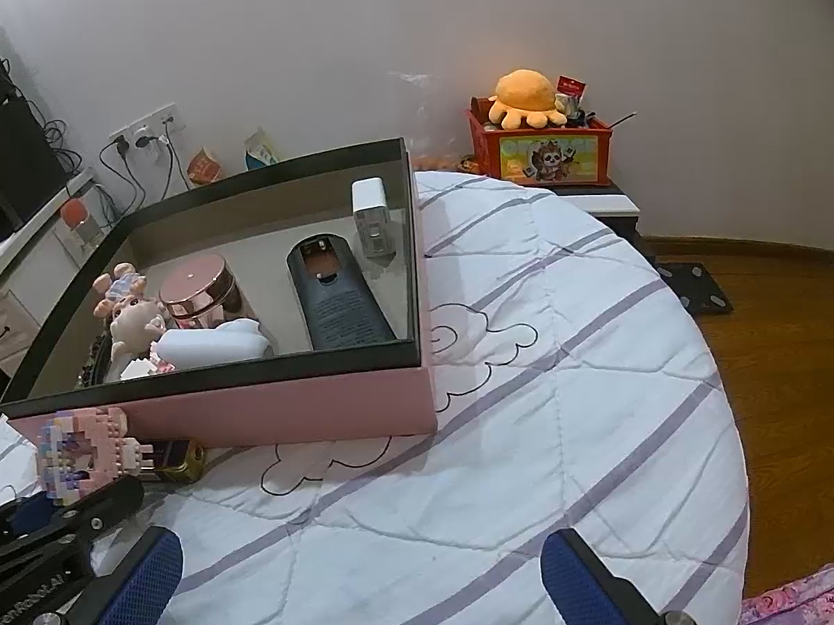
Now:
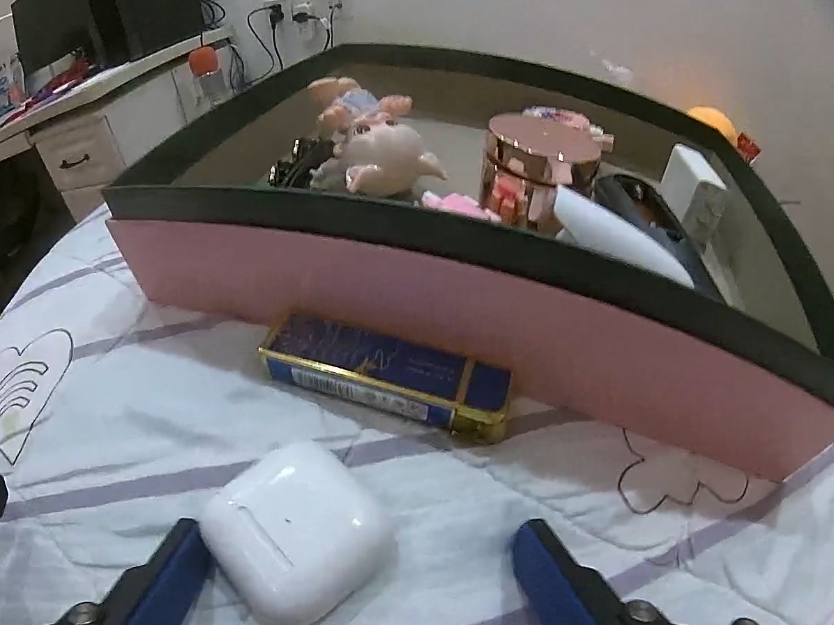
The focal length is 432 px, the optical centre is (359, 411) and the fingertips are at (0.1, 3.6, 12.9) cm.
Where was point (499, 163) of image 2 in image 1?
[172, 314]
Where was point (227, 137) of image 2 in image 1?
[54, 344]
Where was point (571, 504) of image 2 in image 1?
[234, 500]
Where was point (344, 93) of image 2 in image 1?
[115, 280]
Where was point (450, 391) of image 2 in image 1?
[159, 462]
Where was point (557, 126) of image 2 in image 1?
[200, 264]
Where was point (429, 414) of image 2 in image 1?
[159, 477]
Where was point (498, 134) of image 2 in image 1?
[163, 299]
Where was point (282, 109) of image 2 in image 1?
[85, 303]
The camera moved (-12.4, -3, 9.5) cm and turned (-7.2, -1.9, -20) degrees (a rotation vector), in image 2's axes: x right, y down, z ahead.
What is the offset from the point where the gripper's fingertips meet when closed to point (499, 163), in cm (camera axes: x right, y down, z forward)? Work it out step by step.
Same point in image 1: (172, 314)
Lens distortion: too large to triangulate
Depth by eye ~ 13.4 cm
Right of the camera ~ 5.2 cm
Down from the camera ~ -9.2 cm
Offset = (right, down, depth) - fingertips = (5.2, -9.2, 13.4) - (0.1, 3.6, 12.9) = (5.1, -12.8, 0.5) cm
Between the fingers? no
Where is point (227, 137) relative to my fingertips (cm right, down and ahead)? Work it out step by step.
Same point in image 1: (54, 344)
Lens distortion: too large to triangulate
Depth by eye ~ 17.6 cm
Right of the camera ~ -6.5 cm
Down from the camera ~ -13.7 cm
Offset = (right, down, depth) - fingertips = (-6.5, -13.7, 17.6) - (0.1, 3.6, 12.9) = (-6.6, -17.3, 4.7) cm
Between the fingers? no
